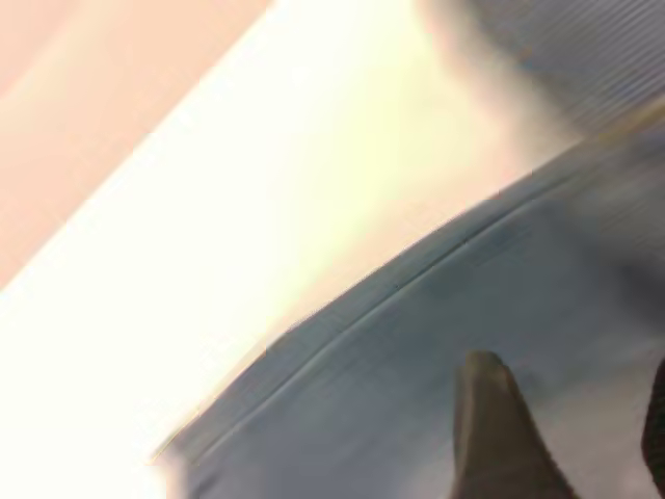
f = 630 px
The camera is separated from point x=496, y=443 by 0.091 m.
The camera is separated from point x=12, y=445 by 0.304 m.
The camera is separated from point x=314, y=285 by 0.271 m.
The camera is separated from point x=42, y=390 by 0.307 m.
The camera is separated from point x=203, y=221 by 0.303 m.
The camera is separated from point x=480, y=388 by 0.107 m.
